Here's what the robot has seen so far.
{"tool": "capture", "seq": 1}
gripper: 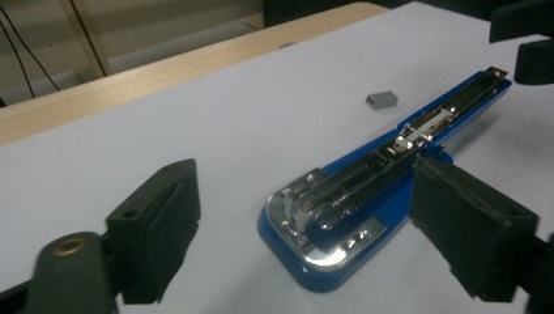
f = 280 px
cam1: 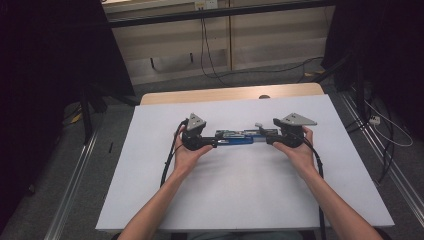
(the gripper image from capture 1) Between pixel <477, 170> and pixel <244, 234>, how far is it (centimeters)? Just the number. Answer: 16.6
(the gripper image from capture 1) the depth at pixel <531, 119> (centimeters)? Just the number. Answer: 24.1
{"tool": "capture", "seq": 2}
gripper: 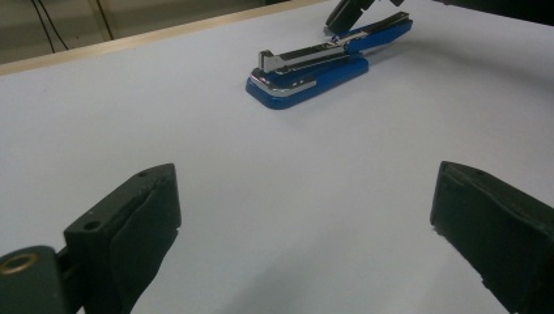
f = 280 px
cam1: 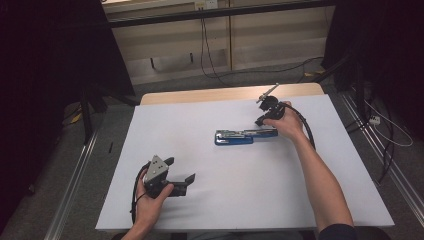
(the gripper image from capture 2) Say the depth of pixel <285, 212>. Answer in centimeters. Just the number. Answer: 17.6
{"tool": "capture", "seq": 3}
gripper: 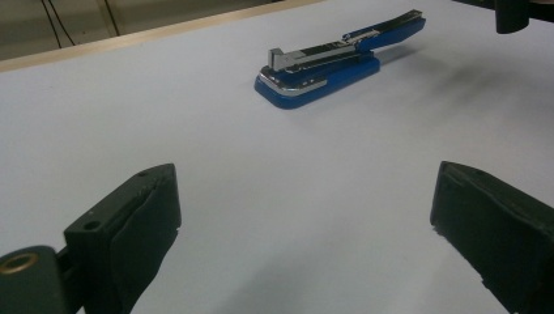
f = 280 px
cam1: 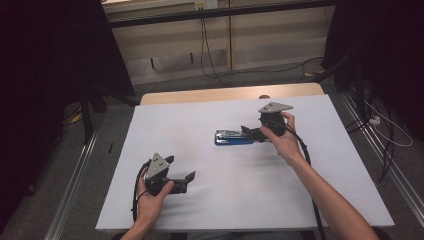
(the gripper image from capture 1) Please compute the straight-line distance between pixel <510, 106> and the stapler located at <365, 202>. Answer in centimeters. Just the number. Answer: 20.8
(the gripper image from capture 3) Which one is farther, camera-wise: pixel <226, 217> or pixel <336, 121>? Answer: pixel <336, 121>
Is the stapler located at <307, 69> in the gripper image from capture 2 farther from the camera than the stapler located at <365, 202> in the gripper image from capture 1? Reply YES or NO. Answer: YES.
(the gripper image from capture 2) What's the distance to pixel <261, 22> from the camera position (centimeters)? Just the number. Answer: 41.9
